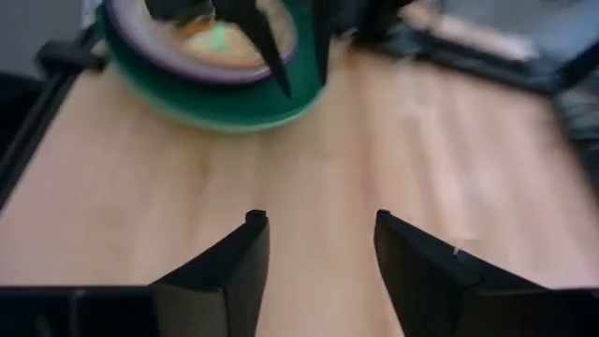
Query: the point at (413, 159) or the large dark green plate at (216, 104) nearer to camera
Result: large dark green plate at (216, 104)
